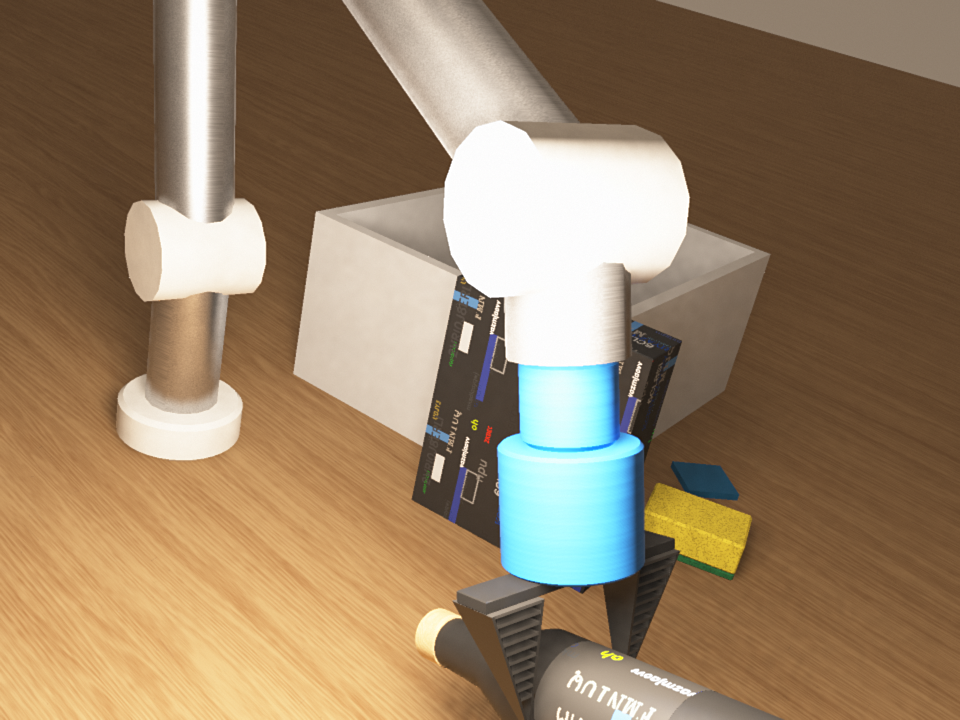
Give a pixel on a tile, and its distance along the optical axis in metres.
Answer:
(704,480), 1.000 metres

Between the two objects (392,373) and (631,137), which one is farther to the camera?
(392,373)

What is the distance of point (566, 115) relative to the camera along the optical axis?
0.491 metres

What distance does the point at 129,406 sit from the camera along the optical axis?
859 millimetres

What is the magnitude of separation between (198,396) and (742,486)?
518 mm

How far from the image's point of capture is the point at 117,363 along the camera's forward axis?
0.990 m

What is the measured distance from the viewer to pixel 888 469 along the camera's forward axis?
1116 mm

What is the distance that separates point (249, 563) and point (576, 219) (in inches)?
17.11

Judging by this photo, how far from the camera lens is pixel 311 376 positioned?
3.371 ft

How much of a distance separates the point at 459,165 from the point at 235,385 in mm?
572

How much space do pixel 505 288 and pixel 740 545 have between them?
0.474 metres

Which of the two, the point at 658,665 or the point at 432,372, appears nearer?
the point at 658,665

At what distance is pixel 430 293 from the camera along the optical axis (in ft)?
3.003

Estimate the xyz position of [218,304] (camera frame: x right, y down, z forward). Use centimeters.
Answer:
(-20.8, -4.4, 83.7)

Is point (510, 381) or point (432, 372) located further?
point (432, 372)

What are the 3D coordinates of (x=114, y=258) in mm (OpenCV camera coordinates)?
(-420, -117, 1206)

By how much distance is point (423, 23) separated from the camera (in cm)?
52.2

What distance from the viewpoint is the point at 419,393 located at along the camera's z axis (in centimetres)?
95.1
